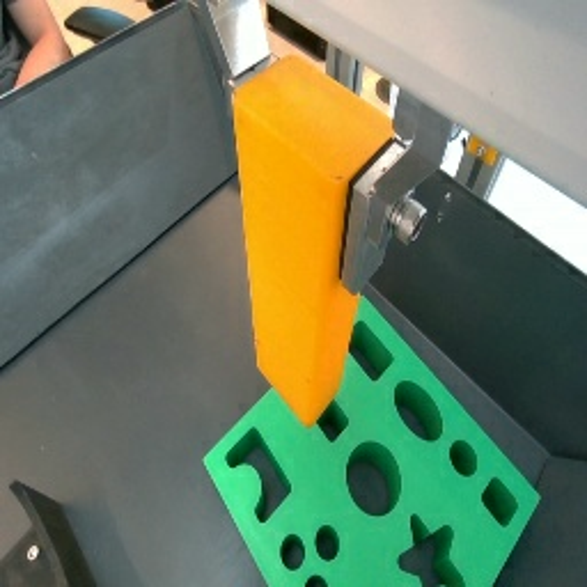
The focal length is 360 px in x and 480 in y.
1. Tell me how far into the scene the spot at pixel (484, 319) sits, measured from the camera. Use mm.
404 mm
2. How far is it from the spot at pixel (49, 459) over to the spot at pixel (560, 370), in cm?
56.3 cm
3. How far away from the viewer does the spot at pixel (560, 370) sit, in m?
0.364 m
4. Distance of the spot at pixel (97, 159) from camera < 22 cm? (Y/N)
N
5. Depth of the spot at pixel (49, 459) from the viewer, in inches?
16.0 in
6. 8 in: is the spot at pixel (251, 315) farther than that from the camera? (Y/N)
Y
